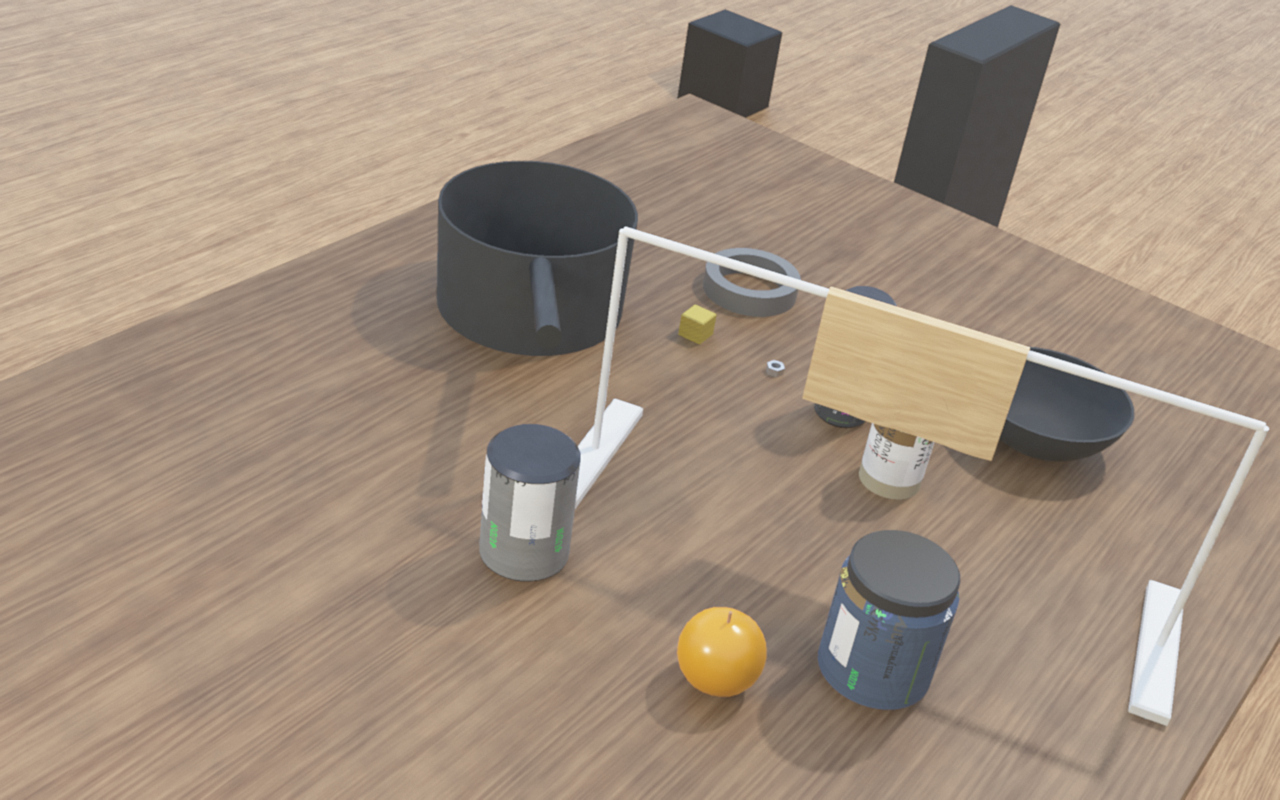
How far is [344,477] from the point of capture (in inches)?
47.79

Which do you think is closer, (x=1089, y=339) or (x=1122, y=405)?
(x=1122, y=405)

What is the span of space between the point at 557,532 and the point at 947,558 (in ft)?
0.988

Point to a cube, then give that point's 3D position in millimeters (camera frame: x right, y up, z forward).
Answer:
(697, 324), at (59, 77, 1440)

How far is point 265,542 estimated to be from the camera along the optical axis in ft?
3.730

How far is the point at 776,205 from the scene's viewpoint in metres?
1.726

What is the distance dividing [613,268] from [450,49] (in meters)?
2.428

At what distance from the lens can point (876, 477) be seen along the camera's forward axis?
1.278 meters

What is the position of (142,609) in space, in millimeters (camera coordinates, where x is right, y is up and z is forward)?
(-375, -158, 1062)

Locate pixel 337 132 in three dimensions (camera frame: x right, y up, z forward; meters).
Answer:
(-0.682, 0.603, 3.178)

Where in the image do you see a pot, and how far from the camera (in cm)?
(531, 225), 152.9 cm

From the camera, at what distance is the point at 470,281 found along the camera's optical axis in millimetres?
1368

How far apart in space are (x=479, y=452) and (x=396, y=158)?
1975 millimetres

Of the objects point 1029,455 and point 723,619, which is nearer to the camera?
point 723,619

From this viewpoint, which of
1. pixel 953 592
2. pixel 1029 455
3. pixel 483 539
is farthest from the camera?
pixel 1029 455

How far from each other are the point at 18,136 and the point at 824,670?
8.239 feet

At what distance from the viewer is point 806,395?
3.765ft

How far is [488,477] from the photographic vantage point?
1.096 meters

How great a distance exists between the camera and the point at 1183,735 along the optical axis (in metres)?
1.089
